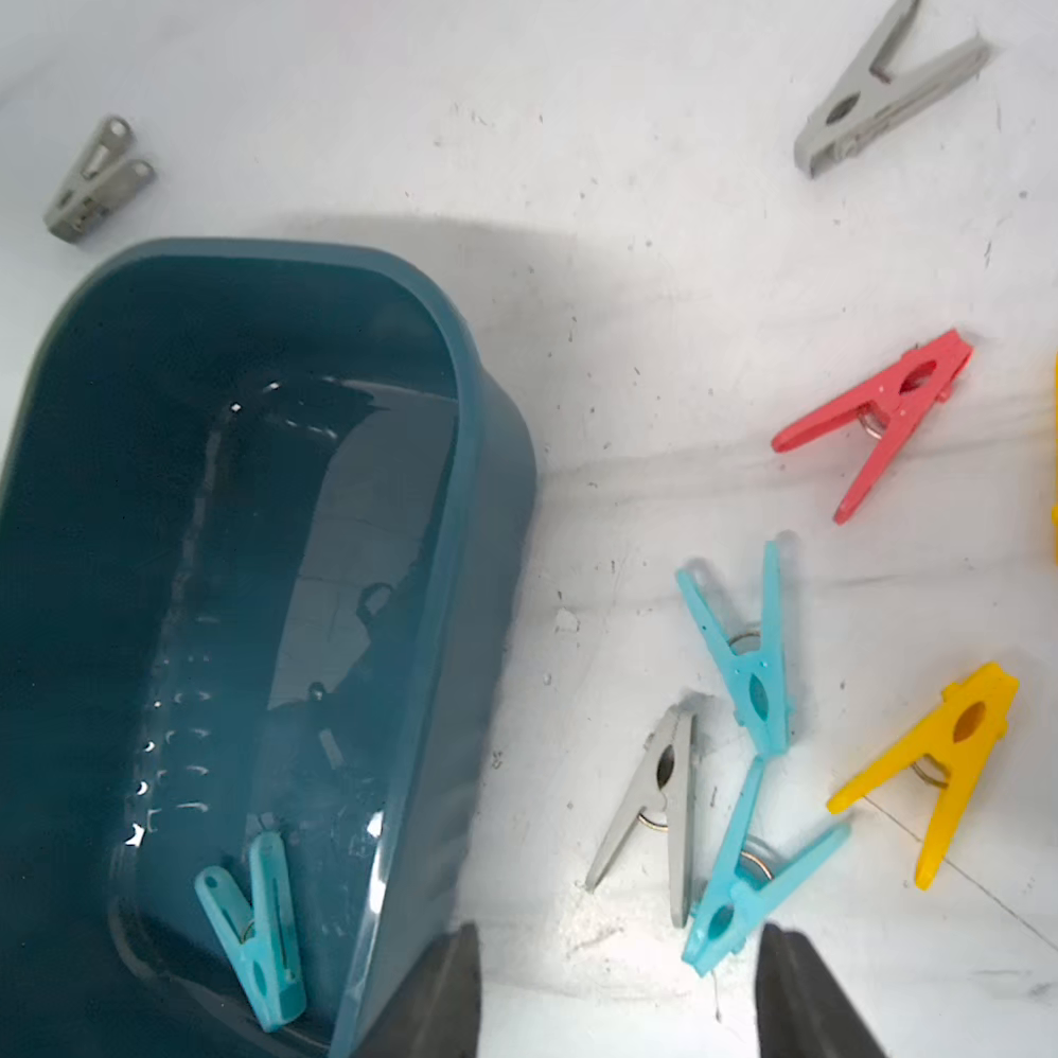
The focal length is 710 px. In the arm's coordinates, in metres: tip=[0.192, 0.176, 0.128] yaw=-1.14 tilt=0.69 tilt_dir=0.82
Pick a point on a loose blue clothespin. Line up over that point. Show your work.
Loose blue clothespin: pixel (739, 899)
Where the gripper would land: (745, 830)
Gap right in the picture ≈ -0.001 m
Gap up in the picture ≈ -0.017 m
Picture right, in the arm's axes = (cos(yaw), sin(yaw)) = (cos(-1.14), sin(-1.14)) = (0.418, -0.909)
Picture up, in the arm's axes = (-sin(yaw), cos(yaw)) = (0.909, 0.418)
Move = gap right × picture right + gap up × picture up = -0.001 × (0.418, -0.909) + (-0.017) × (0.909, 0.418) = (-0.016, -0.006) m
Target = tip + move = (0.192, 0.176) + (-0.016, -0.006) = (0.176, 0.170) m
Length of the move = √((-0.016)² + (-0.006)²) = 0.017 m
Already lined up (within 0.02 m)? 0.017 < 0.02, so yes
